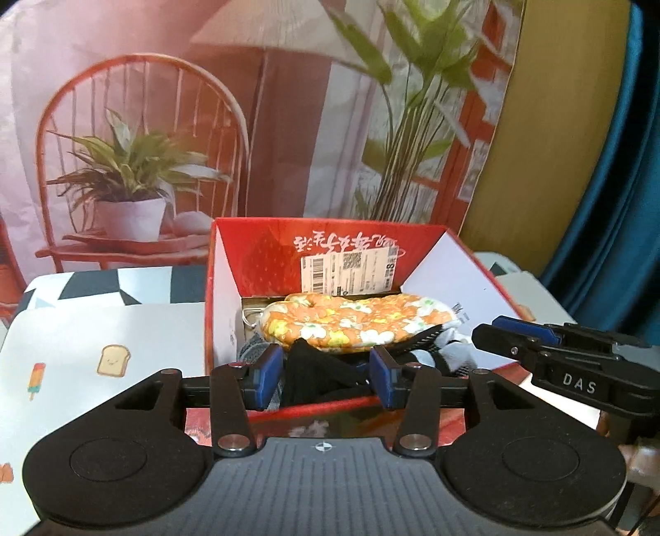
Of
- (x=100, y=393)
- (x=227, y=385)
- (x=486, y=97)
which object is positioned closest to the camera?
(x=227, y=385)

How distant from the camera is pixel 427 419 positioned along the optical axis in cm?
6.9

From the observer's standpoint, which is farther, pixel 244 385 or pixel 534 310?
pixel 534 310

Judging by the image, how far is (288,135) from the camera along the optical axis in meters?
0.474

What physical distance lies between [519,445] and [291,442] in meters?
0.052

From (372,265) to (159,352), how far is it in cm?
29.3

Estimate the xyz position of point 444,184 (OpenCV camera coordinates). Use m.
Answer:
(0.257, -0.209, 0.613)

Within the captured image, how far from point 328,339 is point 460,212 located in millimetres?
560

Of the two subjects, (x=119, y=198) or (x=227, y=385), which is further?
(x=119, y=198)

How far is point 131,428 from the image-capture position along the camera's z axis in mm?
57

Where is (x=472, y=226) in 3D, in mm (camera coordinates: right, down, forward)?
(370, -134, 707)

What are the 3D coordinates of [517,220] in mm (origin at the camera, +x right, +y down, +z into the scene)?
(480, -150, 659)

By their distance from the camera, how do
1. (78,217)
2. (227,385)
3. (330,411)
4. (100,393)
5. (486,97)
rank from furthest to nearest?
1. (486,97)
2. (78,217)
3. (100,393)
4. (330,411)
5. (227,385)

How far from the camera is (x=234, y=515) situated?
0.039 meters

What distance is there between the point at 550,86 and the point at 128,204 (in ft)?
2.978

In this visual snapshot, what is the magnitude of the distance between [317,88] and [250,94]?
4.28 inches

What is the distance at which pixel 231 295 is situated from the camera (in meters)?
0.323

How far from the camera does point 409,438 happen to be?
61 millimetres

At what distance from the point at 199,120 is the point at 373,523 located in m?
0.515

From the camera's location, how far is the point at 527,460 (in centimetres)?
4.6

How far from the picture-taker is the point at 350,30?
1.220 feet

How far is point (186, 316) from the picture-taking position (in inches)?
14.52
